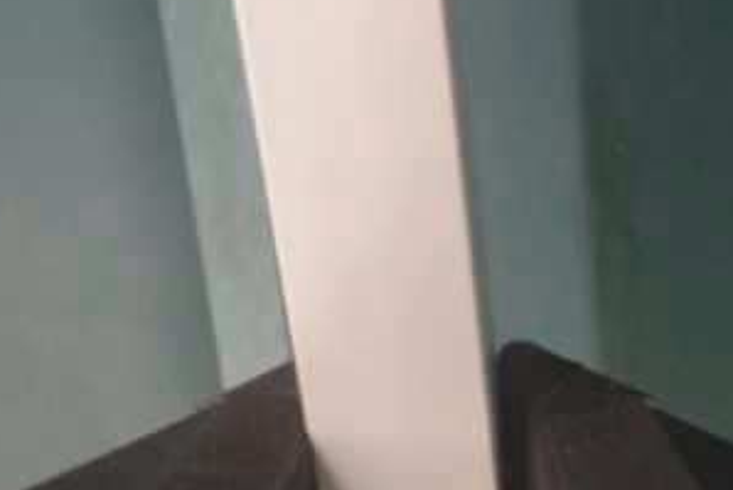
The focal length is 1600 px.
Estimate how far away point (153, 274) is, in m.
0.257
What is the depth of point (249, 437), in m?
0.121
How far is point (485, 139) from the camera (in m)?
0.246
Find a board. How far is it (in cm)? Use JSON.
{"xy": [313, 8], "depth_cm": 11.7}
